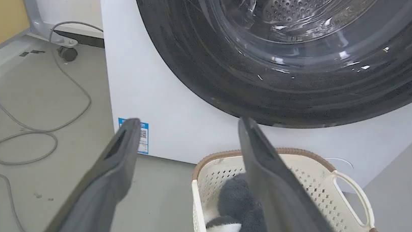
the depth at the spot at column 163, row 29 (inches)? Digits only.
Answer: 14.2
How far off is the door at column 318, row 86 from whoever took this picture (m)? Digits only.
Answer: 0.410
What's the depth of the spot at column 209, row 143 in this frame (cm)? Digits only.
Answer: 55.6
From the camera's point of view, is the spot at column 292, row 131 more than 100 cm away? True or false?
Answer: False.
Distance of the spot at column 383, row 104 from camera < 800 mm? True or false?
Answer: True.
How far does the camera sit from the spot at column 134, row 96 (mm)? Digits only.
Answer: 491
